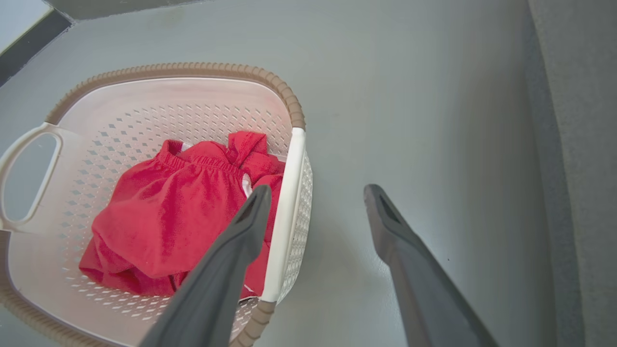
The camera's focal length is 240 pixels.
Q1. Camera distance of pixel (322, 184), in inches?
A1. 11.2 in

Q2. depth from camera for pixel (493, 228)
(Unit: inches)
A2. 9.1 in

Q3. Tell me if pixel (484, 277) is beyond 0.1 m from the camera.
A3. Yes

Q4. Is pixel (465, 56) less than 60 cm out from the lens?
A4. Yes

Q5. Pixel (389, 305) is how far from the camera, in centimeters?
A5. 23.6 cm

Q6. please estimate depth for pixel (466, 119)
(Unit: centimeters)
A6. 27.2 cm

